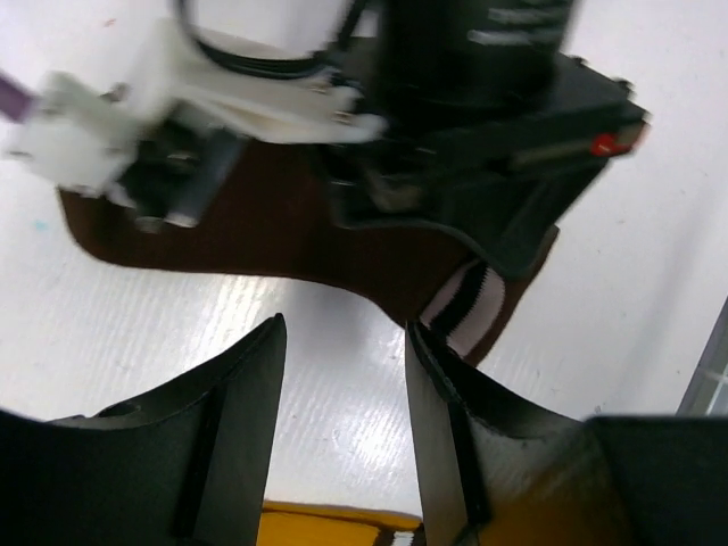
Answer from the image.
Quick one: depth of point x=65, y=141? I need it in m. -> Somewhere near 0.098 m.
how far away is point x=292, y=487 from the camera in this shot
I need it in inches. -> The depth is 9.3 in.
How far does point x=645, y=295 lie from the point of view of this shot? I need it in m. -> 0.244 m.
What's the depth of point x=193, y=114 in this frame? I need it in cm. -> About 10.6 cm.
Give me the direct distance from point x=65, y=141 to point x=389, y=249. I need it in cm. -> The distance is about 15.0 cm.
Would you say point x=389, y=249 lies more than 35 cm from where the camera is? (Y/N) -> N
